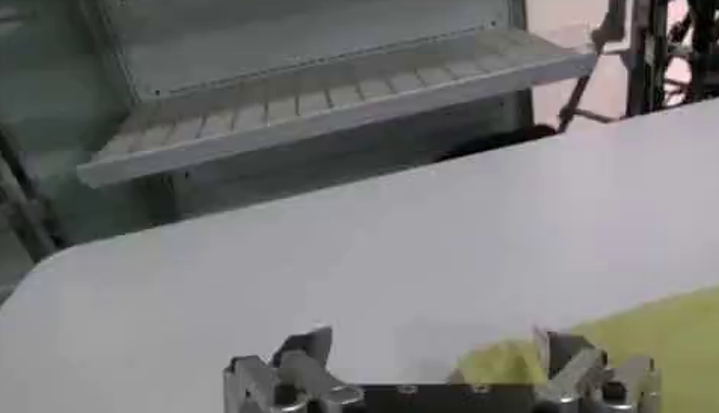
How far is pixel (691, 326) from where the picture was taken in m?
Answer:
0.221 m
Of pixel (9, 365) and pixel (58, 267), which lies nearer to the camera?
Answer:
Pixel (9, 365)
What is the true 3D distance from pixel (9, 365) to pixel (389, 297) in m?
Answer:
0.227 m
Give me the depth of pixel (682, 296). Use m.
Answer:
0.240 m
